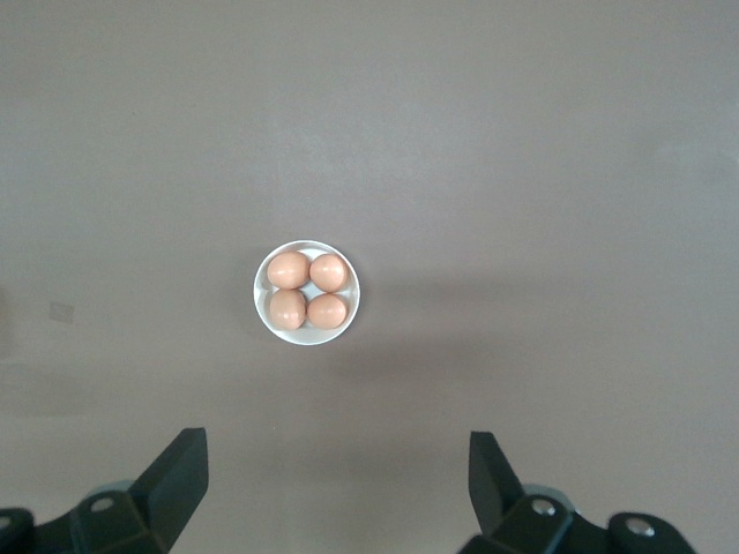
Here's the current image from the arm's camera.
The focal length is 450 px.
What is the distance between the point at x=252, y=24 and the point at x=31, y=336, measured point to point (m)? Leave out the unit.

0.471

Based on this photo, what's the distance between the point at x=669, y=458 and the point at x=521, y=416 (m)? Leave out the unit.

0.203

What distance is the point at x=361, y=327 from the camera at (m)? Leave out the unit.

0.554

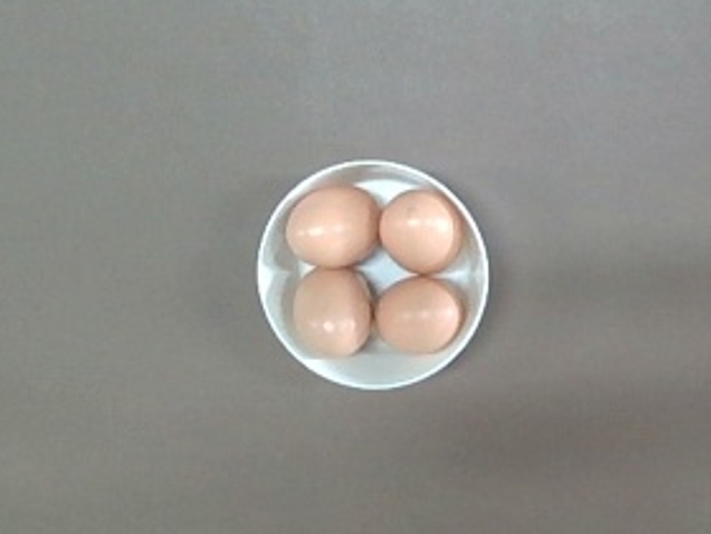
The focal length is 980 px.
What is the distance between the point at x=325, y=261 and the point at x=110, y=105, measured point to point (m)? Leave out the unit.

0.156

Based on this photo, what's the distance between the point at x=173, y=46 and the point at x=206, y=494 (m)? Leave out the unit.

0.257

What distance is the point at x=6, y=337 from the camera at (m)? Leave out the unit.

0.606

